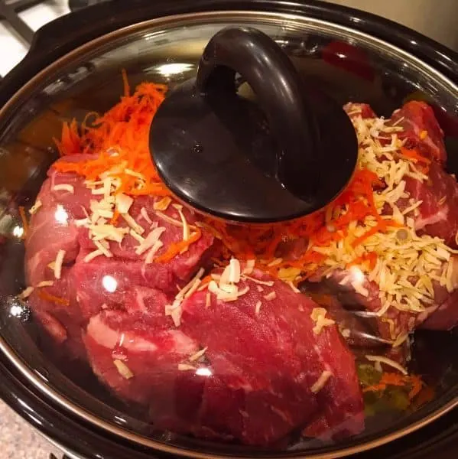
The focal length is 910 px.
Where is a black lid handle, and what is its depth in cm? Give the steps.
Location: (270, 97)
Edge pixels: (224, 28), (317, 178)
Size in pixels = √((317 − 224)² + (178 − 28)²) = 176 px
True size ≈ 8.0 cm
Depth = focal length × true size / size in pixels = 910 × 8.0 / 176 = 41.4 cm
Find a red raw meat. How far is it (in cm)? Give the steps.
Location: (231, 366)
Edge pixels: (84, 339), (359, 389)
Size in pixels = √((359 − 84)² + (389 − 339)²) = 280 px
True size ≈ 13.3 cm
Depth = focal length × true size / size in pixels = 910 × 13.3 / 280 = 43.2 cm
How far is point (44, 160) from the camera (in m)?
0.51
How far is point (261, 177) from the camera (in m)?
0.43
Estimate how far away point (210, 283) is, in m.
0.45
